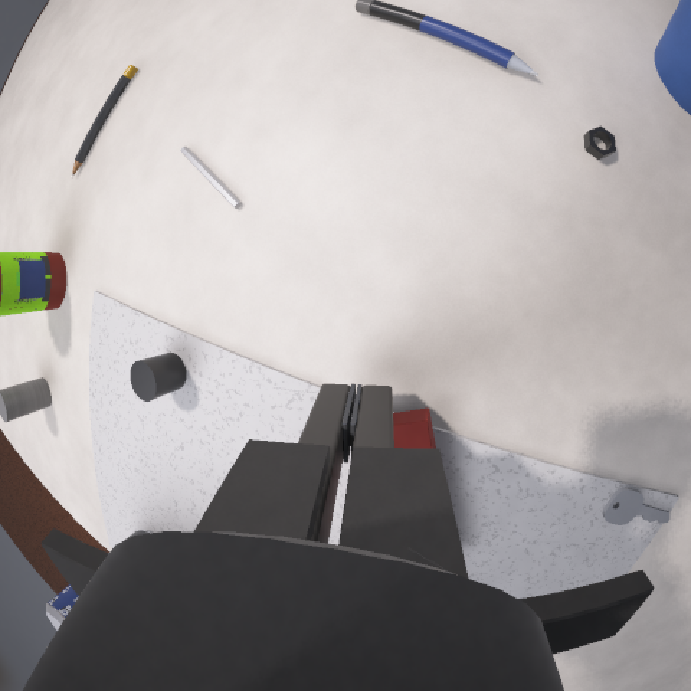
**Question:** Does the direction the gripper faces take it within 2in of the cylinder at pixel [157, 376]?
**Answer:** no

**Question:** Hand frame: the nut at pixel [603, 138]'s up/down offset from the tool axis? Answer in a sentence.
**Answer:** The TCP, moving up or down in the tool frame to center on the nut at pixel [603, 138], needs to go 4.5in up.

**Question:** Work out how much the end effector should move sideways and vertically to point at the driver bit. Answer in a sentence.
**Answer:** The planar move that aligns the end effector with the driver bit is 3.0in left and 3.8in up.

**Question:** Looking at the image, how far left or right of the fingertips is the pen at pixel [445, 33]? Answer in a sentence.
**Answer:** The side offset from the fingertips to the pen at pixel [445, 33] works out to 1.5in right.

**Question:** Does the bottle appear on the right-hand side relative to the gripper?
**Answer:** no

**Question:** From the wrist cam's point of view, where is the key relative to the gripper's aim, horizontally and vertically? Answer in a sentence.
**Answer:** For the TCP to aim directly at the key, the required in-plane correction is 5.4in right and 2.3in down.

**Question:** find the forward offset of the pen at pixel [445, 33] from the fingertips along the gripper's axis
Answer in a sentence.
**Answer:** In the gripper's forward direction, the gap from the tips to the pen at pixel [445, 33] measures 1.1in.

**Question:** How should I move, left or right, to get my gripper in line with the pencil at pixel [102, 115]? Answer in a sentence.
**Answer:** Horizontally, the pencil at pixel [102, 115] is offset from the gripper to the left.

